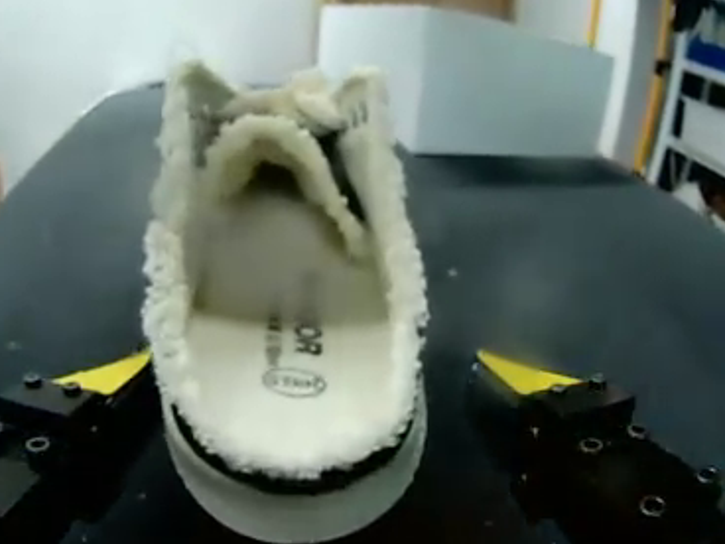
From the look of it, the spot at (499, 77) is 370 mm from the camera.
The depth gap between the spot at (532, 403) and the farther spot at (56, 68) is 1027 mm.
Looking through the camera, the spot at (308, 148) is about 138 mm away.
